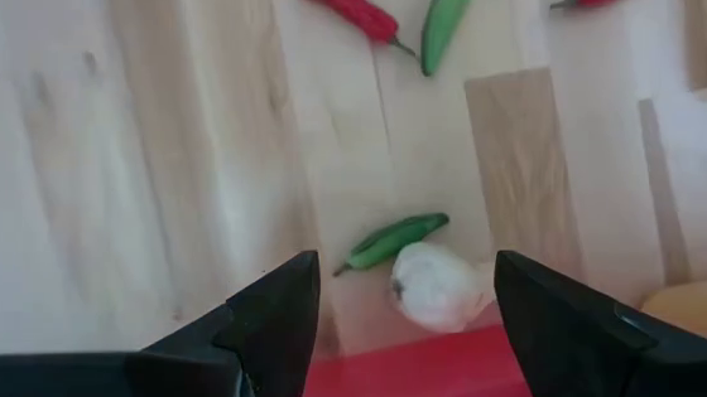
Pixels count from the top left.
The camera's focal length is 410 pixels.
| camera-nearest of the white garlic at x=439, y=285 and pixel x=20, y=208 | the white garlic at x=439, y=285 |
| pixel x=20, y=208 / the green chilli at x=393, y=241 distance | 18.6 centimeters |
| distance from camera to the green chilli at x=393, y=241 | 19.8 centimeters |
| range to pixel x=433, y=6 | 19.8 centimeters |
| pixel x=621, y=337 distance from lens | 6.0 centimeters |
| distance from camera to pixel x=102, y=97 | 20.7 centimeters |
| pixel x=37, y=180 distance from lens | 20.8 centimeters |
